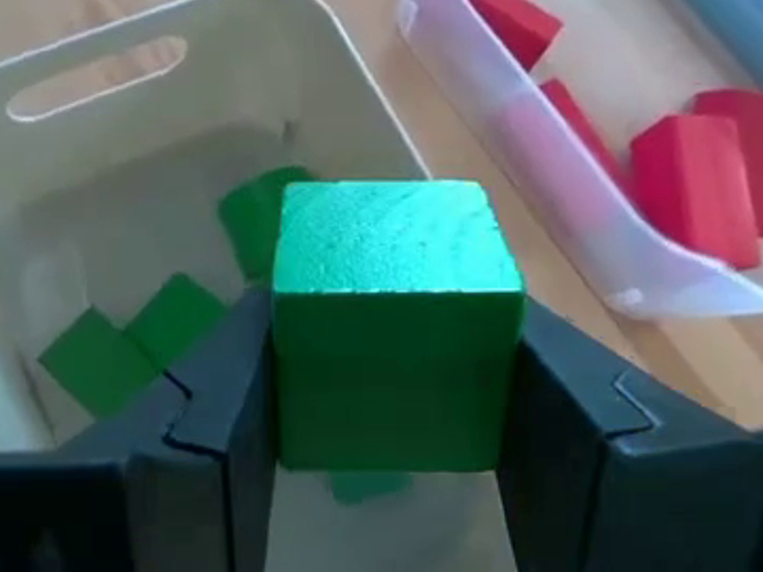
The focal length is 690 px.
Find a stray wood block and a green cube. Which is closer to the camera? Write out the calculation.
Stray wood block: at (691, 195), depth ≈ 26.5 cm
Green cube: at (401, 289), depth ≈ 8.2 cm
Compare the depths: 8.2 < 26.5
Answer: green cube
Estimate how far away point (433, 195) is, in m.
0.102
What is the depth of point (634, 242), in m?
0.234
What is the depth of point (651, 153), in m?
0.284
